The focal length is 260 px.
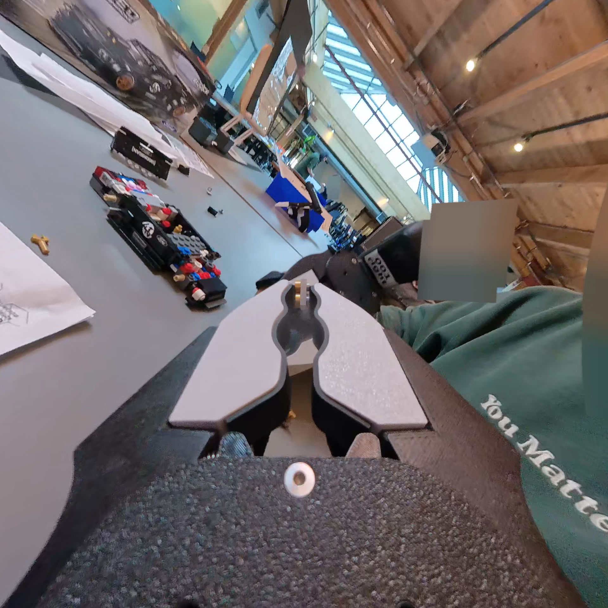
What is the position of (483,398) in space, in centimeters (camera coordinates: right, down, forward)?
(18.6, 9.9, 26.5)

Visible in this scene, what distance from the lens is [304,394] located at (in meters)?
0.268

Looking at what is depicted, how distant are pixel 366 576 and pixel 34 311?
0.177 m

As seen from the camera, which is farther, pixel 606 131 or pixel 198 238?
pixel 606 131

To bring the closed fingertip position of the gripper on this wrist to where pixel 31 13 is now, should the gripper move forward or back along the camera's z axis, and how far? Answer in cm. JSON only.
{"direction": "forward", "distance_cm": 20.5}

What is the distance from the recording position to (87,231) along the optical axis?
0.198 metres

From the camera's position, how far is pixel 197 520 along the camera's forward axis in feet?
0.143

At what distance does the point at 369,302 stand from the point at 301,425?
0.134m

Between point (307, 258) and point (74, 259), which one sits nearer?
point (74, 259)

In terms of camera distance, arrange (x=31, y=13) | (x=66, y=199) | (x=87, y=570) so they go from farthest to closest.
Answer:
(x=31, y=13)
(x=66, y=199)
(x=87, y=570)

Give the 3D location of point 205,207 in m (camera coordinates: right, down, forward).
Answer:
(-0.164, -0.162, 0.426)

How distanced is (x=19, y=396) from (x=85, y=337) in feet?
0.136

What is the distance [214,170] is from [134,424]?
2.348 feet

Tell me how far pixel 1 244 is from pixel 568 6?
418.1 cm

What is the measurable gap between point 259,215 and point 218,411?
2.239ft

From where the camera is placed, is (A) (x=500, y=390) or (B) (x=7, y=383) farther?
(A) (x=500, y=390)

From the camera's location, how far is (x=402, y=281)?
229 mm

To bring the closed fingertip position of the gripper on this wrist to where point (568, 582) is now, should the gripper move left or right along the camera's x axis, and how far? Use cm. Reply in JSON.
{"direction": "right", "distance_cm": 4.4}

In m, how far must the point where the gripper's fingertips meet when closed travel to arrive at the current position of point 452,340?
0.312

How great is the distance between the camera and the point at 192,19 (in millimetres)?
3795

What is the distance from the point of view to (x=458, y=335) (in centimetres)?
35.9

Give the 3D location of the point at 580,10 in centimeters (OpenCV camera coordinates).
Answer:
(240.2, -254.8, 221.7)

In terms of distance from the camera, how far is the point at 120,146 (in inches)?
12.03

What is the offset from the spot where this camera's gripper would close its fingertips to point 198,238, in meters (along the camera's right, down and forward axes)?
(-0.111, -0.059, 0.126)

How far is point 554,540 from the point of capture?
6.49 inches

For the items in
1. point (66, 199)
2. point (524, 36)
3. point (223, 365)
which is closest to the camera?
point (223, 365)

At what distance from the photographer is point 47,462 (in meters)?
0.101
